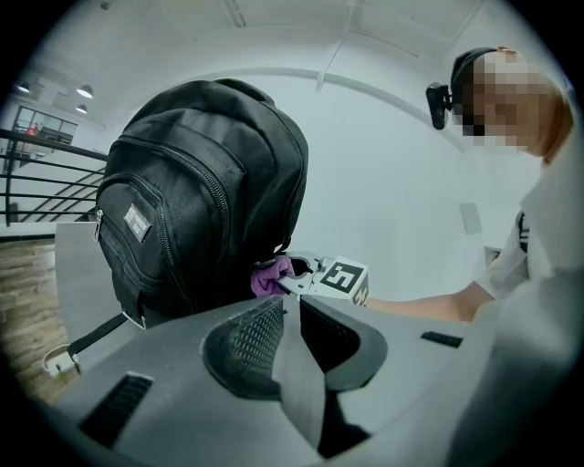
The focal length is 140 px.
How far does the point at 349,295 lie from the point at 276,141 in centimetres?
20.0

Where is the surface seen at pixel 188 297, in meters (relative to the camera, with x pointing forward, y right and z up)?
(0.126, -0.115, -0.078)

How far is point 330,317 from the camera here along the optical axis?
0.070 meters

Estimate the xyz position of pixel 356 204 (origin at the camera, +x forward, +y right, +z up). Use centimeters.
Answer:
(69.3, 35.1, 13.0)

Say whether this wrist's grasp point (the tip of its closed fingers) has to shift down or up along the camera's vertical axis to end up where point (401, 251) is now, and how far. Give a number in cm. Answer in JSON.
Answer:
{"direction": "down", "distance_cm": 7.3}

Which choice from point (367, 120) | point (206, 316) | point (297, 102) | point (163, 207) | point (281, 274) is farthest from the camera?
point (297, 102)

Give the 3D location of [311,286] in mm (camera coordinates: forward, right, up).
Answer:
(222, 35, -98)

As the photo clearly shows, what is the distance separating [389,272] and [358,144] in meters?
0.744

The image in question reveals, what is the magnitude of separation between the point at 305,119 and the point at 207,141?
871 mm

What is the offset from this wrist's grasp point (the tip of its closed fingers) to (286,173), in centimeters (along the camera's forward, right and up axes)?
(2.1, -1.2, 10.8)

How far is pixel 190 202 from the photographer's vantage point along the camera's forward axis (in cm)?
8.6

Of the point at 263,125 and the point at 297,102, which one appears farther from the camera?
the point at 297,102

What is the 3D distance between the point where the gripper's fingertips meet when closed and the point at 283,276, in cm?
15.9

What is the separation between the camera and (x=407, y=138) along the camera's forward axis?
0.589 metres

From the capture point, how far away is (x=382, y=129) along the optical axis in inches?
24.16

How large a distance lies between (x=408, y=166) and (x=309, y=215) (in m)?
0.644

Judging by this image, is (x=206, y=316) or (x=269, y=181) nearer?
(x=206, y=316)

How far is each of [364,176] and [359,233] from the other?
12.23 inches

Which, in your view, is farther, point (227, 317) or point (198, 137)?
point (198, 137)

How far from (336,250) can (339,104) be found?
0.899 meters

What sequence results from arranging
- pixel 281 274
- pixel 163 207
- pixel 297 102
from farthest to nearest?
pixel 297 102
pixel 281 274
pixel 163 207

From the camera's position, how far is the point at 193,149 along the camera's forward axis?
3.63 inches

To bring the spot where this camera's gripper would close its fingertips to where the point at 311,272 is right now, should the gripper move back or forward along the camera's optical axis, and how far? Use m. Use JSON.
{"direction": "forward", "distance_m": 0.154}

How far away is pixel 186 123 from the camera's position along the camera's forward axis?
4.16 inches

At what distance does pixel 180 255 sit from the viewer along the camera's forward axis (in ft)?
0.296

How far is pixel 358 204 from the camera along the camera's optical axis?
2.267ft

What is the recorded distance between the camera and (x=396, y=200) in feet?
2.093
